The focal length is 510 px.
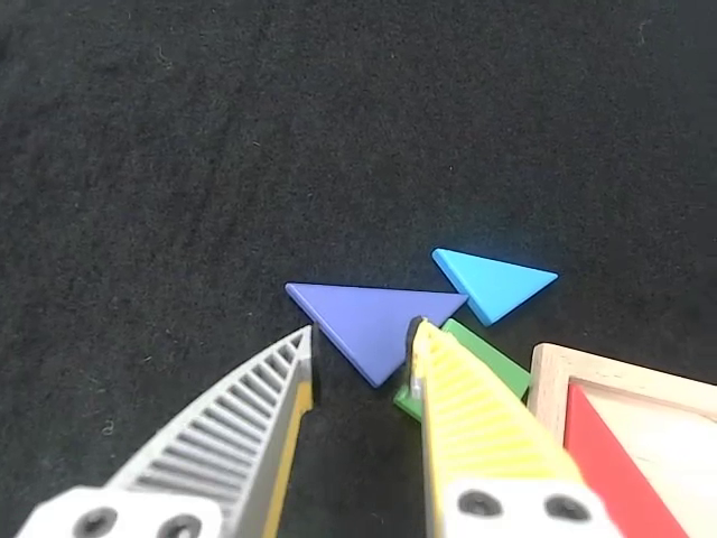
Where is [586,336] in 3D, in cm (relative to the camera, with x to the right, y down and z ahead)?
(9.0, 2.8, 19.2)

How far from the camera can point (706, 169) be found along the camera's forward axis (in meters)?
0.225

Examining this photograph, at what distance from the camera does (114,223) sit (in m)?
0.190

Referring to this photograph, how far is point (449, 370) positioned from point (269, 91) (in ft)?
0.492

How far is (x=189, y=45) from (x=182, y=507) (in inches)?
7.92

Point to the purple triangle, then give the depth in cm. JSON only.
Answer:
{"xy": [359, 313], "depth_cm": 17.8}

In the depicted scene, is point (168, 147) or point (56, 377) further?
point (168, 147)

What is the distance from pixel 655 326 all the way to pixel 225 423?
0.564ft

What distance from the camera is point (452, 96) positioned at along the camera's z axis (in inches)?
8.88

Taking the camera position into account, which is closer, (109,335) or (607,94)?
(109,335)

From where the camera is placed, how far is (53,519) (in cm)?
7.1

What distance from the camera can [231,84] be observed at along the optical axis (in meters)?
0.216

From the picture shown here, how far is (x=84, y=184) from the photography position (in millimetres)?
194

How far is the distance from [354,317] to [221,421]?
8.3 cm

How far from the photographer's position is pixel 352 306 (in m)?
0.179

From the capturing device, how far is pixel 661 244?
8.23 inches

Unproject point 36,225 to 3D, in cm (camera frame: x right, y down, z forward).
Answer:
(-11.3, -1.4, 18.7)
